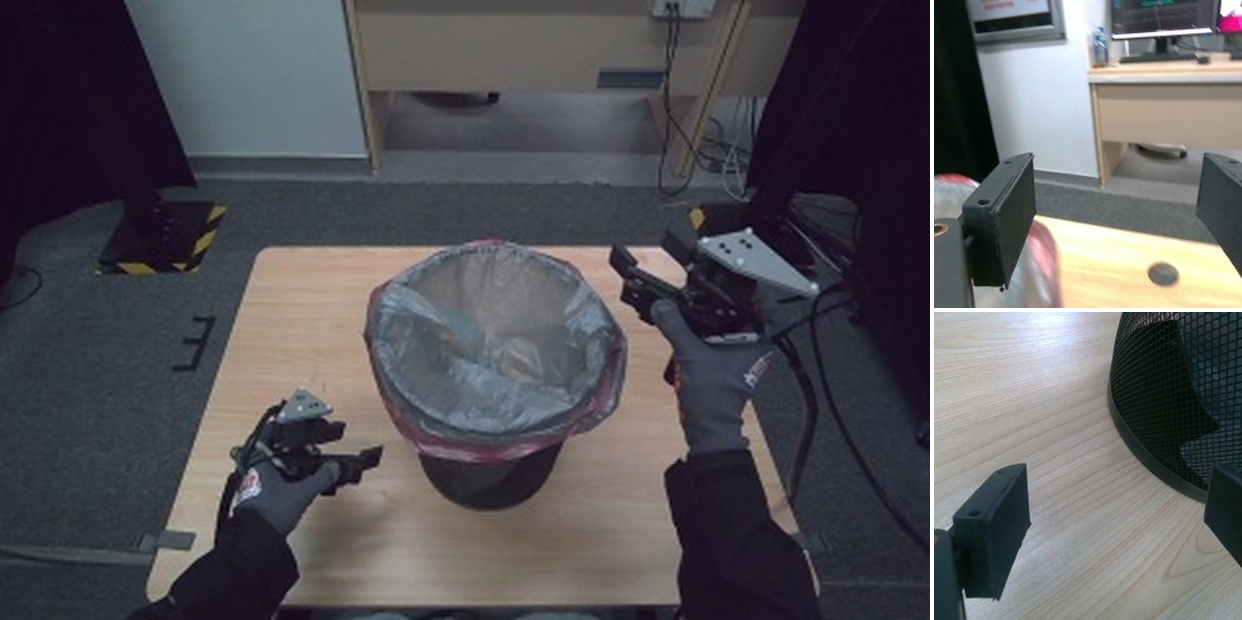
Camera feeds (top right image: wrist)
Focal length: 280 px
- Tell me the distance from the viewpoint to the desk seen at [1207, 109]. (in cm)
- roughly 135.1 centimeters
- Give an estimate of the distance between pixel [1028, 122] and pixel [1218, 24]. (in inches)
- roughly 48.4 inches
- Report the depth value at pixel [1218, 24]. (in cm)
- roughly 149.3 centimeters
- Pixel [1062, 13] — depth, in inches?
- roughly 55.0 inches
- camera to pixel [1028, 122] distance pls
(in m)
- roughly 1.777 meters
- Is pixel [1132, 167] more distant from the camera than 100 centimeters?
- yes
